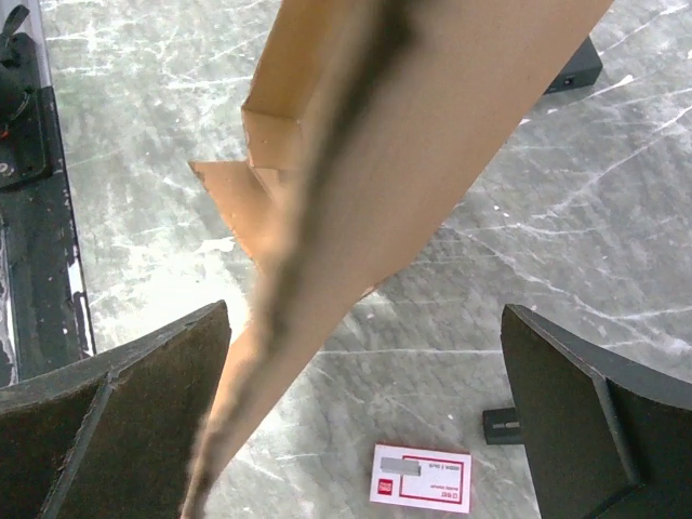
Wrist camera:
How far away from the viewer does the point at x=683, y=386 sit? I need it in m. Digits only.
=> 0.076
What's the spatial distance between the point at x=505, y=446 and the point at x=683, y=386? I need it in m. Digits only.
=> 0.287
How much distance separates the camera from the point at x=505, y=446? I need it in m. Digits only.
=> 0.333
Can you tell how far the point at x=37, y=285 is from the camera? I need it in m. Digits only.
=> 0.438
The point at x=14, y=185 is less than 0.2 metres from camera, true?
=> no
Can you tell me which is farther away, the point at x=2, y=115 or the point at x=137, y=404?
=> point at x=2, y=115
